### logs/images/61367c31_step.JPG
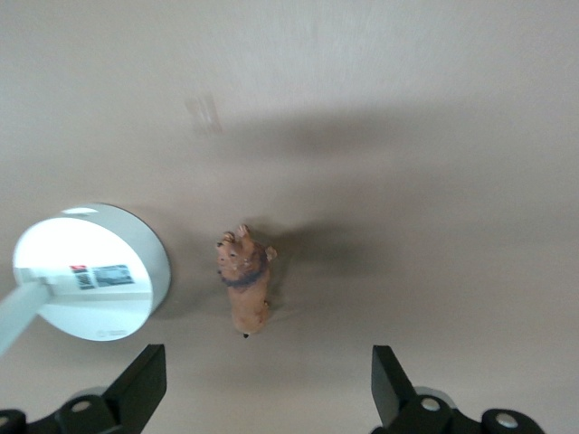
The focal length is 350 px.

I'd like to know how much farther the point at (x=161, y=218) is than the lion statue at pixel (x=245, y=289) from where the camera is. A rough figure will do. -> 5 cm
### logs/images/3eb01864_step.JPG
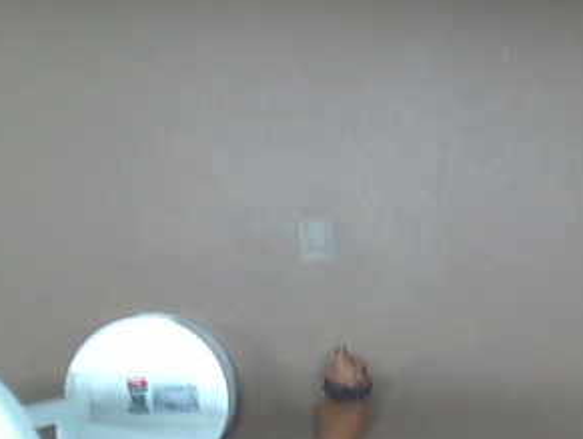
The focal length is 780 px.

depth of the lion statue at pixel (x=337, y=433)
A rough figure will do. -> 51 cm
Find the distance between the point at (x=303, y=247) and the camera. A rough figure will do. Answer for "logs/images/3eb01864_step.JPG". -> 58 cm
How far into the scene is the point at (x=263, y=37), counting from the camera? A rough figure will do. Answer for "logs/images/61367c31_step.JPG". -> 24 cm
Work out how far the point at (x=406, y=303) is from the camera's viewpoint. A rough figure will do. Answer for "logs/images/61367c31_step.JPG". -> 31 cm
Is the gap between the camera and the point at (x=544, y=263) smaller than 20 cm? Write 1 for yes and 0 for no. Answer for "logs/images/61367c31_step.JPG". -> 0
